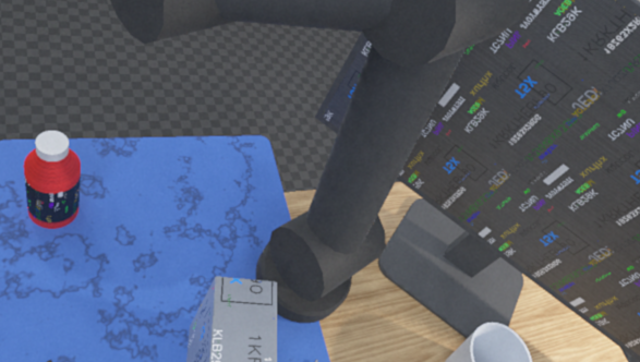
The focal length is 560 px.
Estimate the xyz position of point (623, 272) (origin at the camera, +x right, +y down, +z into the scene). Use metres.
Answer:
(0.380, 0.114, 0.686)

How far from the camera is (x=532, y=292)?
2.934ft

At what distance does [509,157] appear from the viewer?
66.9 cm

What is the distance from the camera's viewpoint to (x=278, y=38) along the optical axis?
2.04 metres

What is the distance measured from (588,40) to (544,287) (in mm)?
376

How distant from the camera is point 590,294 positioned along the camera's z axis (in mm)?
738

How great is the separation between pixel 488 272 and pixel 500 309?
2.36 inches

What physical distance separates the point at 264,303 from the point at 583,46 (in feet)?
1.34

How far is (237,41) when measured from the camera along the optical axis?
1.96 metres

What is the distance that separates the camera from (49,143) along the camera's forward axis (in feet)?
1.93

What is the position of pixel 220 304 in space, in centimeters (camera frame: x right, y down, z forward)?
(-9.4, 11.8, 54.6)

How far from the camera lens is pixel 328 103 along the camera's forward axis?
769 mm

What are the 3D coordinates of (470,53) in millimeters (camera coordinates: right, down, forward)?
(168, -141, 611)

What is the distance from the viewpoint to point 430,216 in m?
0.89

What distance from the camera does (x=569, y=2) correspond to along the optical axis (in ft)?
1.71
